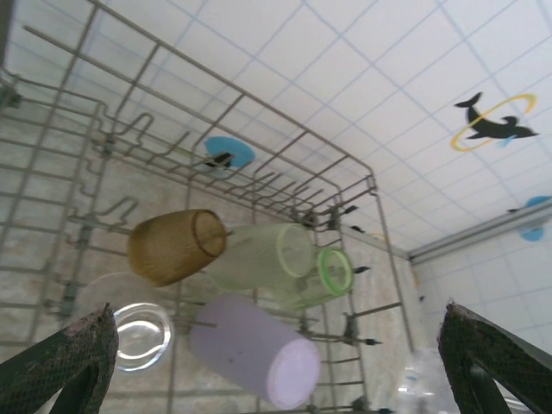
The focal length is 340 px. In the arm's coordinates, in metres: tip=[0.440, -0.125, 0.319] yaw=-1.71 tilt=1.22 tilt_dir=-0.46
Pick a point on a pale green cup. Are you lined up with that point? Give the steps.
Pale green cup: pixel (259, 256)
Spot straight below the gripper: (41, 405)
Offset right in the image ~ 0.128 m
Offset up in the image ~ 0.135 m
Image right, in the arm's axes = (cos(yaw), sin(yaw)) = (cos(-1.71), sin(-1.71)) = (-0.139, -0.990)
Image up, in the arm's axes = (-sin(yaw), cos(yaw)) = (0.990, -0.139)
Move = offset right * image right + offset up * image up = 0.128 * (-0.139, -0.990) + 0.135 * (0.990, -0.139) = (0.116, -0.145) m
Target = tip + move = (0.440, -0.125) + (0.116, -0.145) = (0.556, -0.270) m
Distance to move = sqrt(0.116**2 + (-0.145)**2) = 0.186 m
Lined up (within 0.02 m)? 0.186 >= 0.02, so no
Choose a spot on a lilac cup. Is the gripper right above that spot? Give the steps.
Lilac cup: pixel (254, 349)
Spot straight below the gripper: (41, 405)
Offset right in the image ~ 0.122 m
Offset up in the image ~ 0.040 m
Image right, in the arm's axes = (cos(yaw), sin(yaw)) = (cos(-1.71), sin(-1.71)) = (-0.139, -0.990)
Image up, in the arm's axes = (-sin(yaw), cos(yaw)) = (0.990, -0.139)
Move = offset right * image right + offset up * image up = 0.122 * (-0.139, -0.990) + 0.040 * (0.990, -0.139) = (0.023, -0.126) m
Target = tip + move = (0.440, -0.125) + (0.023, -0.126) = (0.463, -0.251) m
Distance to move = sqrt(0.023**2 + (-0.126)**2) = 0.128 m
Lined up (within 0.02 m)? 0.128 >= 0.02, so no
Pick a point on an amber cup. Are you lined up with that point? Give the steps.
Amber cup: pixel (172, 246)
Spot straight below the gripper: (41, 405)
Offset right in the image ~ 0.044 m
Offset up in the image ~ 0.126 m
Image right, in the arm's axes = (cos(yaw), sin(yaw)) = (cos(-1.71), sin(-1.71)) = (-0.139, -0.990)
Image up, in the arm's axes = (-sin(yaw), cos(yaw)) = (0.990, -0.139)
Move = offset right * image right + offset up * image up = 0.044 * (-0.139, -0.990) + 0.126 * (0.990, -0.139) = (0.119, -0.061) m
Target = tip + move = (0.440, -0.125) + (0.119, -0.061) = (0.559, -0.186) m
Distance to move = sqrt(0.119**2 + (-0.061)**2) = 0.134 m
Lined up (within 0.02 m)? 0.134 >= 0.02, so no
